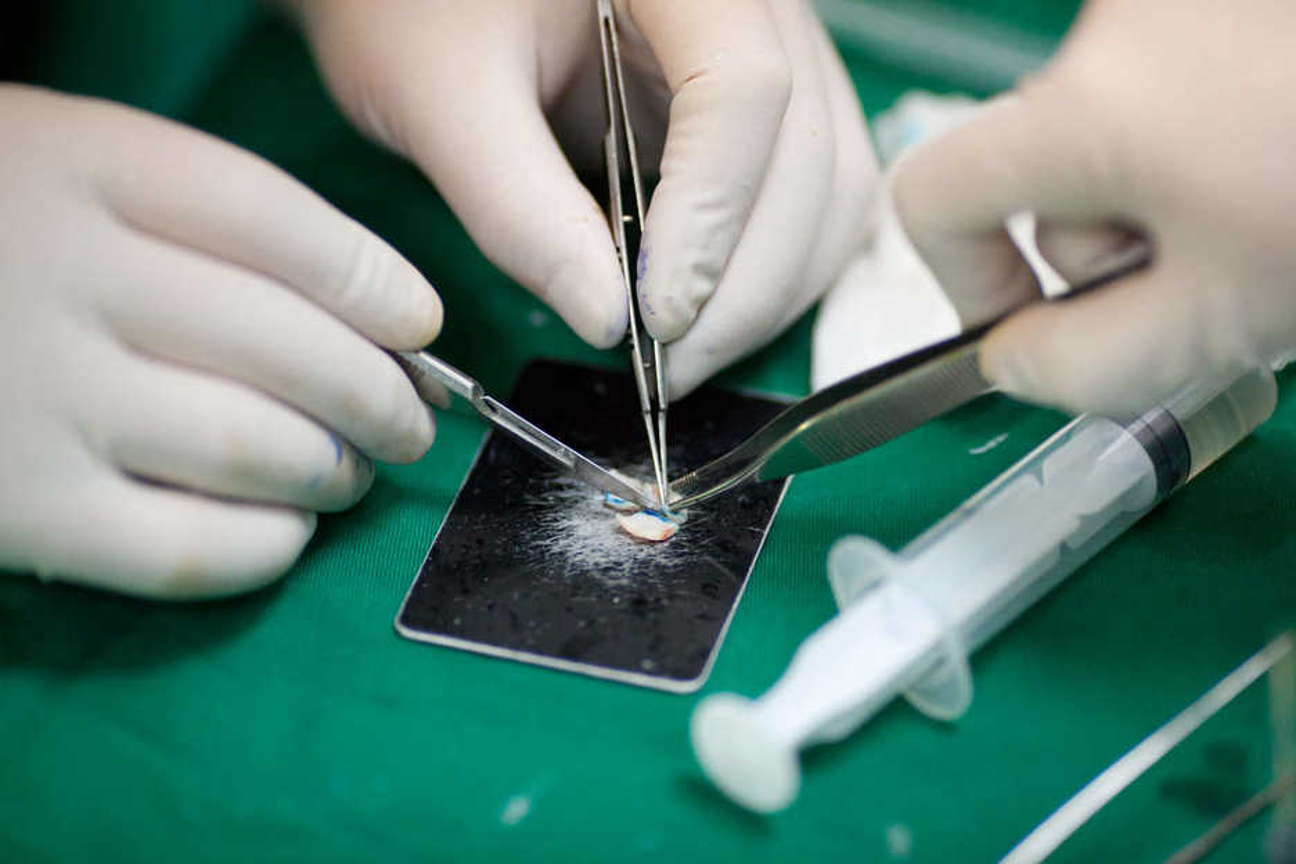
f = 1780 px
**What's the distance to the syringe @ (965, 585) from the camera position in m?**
Around 0.386 metres

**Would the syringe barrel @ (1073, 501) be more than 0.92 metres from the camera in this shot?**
Nope

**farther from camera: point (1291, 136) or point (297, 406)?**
Point (297, 406)

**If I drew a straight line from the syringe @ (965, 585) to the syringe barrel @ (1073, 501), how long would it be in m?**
Around 0.035 metres

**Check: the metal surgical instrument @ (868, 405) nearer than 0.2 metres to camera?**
Nope

